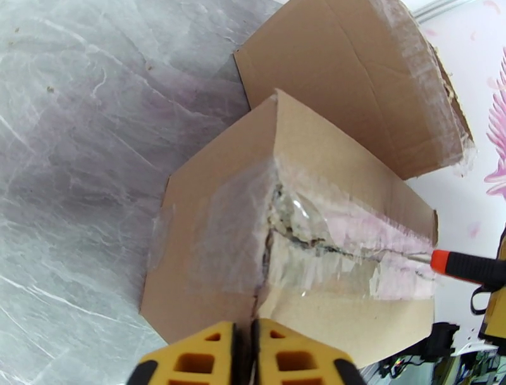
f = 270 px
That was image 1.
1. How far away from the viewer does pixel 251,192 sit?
roughly 10.8 centimeters
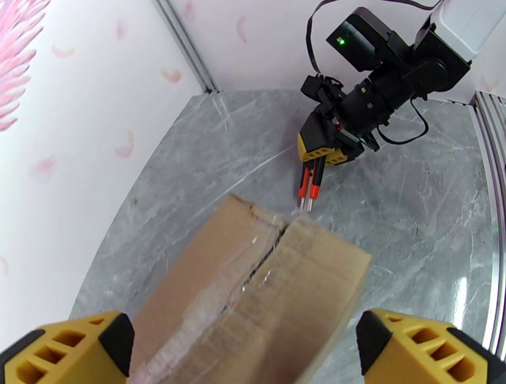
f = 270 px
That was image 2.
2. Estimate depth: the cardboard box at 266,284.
roughly 16.7 centimeters
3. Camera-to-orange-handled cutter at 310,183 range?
roughly 37.3 centimeters
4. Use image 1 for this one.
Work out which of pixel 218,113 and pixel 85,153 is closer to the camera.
pixel 85,153
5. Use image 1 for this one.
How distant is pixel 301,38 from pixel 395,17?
roughly 11.1 centimeters
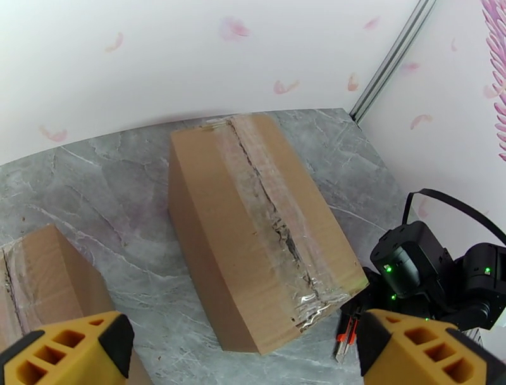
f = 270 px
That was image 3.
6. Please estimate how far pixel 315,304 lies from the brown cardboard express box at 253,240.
roughly 7.6 centimeters
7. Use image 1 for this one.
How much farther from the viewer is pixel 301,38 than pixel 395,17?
roughly 8.7 centimeters
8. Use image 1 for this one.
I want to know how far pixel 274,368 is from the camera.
roughly 5.9 centimeters
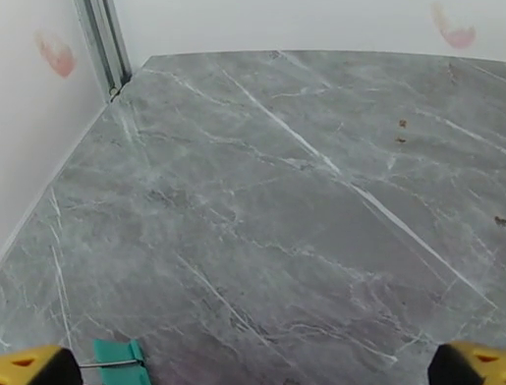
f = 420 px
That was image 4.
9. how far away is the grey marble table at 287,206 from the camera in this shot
roughly 27.5 centimeters
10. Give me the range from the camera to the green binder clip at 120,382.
roughly 18.0 centimeters
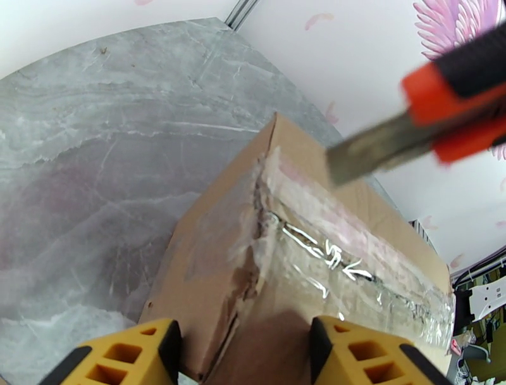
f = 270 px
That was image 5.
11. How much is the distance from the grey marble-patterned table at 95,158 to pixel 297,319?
roughly 24.5 centimeters
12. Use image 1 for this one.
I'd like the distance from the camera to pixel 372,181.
roughly 14.6 centimeters
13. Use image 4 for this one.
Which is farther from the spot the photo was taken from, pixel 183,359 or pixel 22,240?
pixel 22,240
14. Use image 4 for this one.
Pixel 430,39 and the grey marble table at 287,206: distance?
roughly 27.5 centimeters
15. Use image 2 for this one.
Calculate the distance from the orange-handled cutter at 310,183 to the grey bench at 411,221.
roughly 15.8 centimeters
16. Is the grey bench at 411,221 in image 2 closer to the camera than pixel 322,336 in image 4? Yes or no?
no
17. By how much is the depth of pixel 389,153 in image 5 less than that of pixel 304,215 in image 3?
19.2 centimeters
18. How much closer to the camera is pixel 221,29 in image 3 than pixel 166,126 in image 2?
26.1 centimeters
